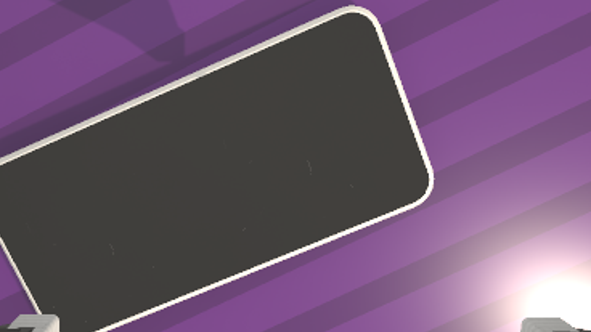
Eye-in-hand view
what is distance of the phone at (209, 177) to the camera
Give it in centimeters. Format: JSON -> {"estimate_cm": 19.2}
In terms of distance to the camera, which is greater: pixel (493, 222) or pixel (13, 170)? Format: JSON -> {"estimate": "pixel (493, 222)"}
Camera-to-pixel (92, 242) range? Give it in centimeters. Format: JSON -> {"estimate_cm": 19.1}
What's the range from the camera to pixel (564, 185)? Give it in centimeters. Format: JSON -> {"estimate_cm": 21.3}
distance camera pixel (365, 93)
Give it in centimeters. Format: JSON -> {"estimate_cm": 19.3}
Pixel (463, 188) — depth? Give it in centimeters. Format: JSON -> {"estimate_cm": 21.0}
